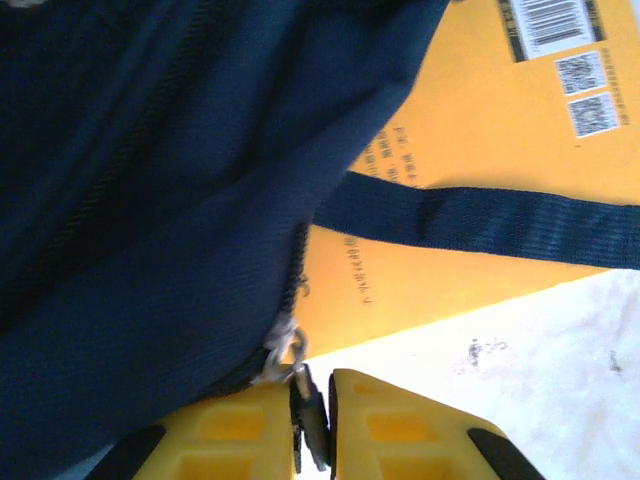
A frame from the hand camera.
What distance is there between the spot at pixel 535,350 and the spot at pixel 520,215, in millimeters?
around 63 millimetres

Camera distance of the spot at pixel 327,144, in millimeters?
around 128 millimetres

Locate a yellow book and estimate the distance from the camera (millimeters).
480,120, 151 millimetres

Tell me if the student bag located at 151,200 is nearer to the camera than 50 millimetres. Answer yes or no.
no

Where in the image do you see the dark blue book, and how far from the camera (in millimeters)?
I can't find the dark blue book in this picture.

